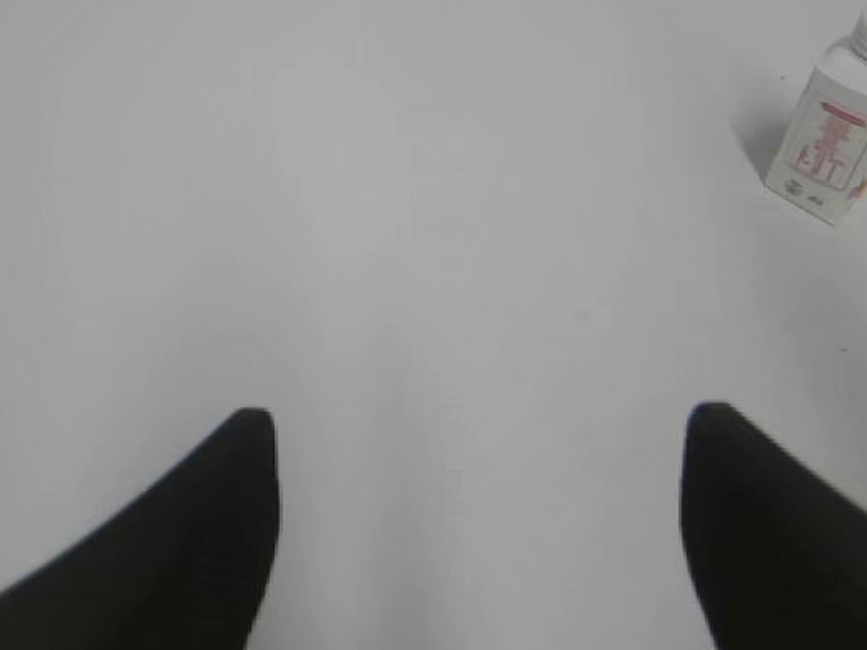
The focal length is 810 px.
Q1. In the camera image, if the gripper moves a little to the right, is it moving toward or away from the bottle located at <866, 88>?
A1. toward

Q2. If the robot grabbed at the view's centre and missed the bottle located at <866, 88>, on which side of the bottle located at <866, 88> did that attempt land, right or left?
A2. left

